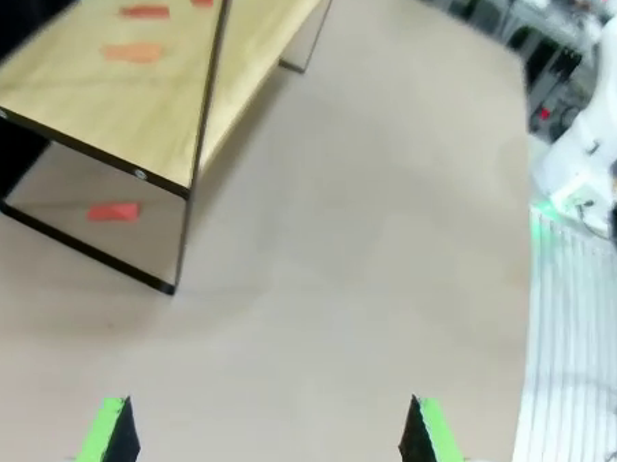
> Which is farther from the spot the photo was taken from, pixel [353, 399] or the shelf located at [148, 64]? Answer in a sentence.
Pixel [353, 399] is the farther one.
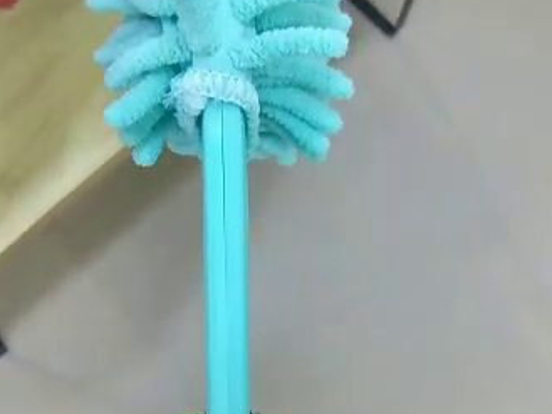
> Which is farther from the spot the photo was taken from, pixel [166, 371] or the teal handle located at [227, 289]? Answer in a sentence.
Pixel [166, 371] is the farther one.
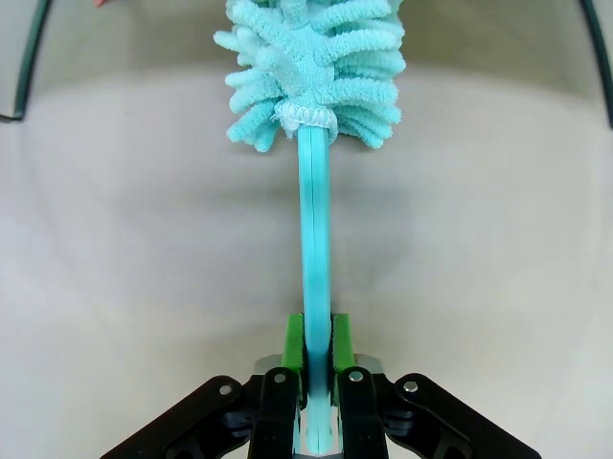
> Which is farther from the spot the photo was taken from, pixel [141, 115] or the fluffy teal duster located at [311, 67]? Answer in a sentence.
Pixel [141, 115] is the farther one.
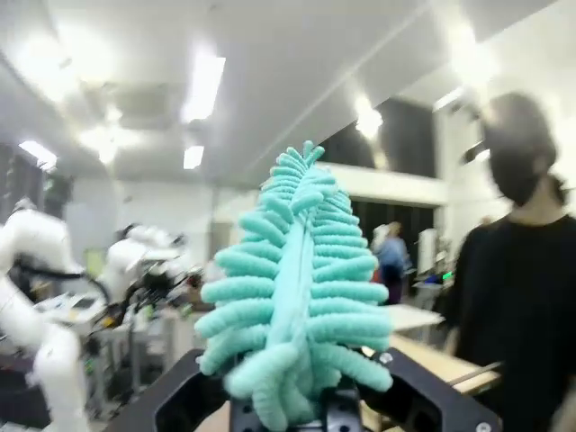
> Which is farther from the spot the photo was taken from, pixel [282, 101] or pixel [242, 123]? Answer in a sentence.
Pixel [242, 123] is the farther one.
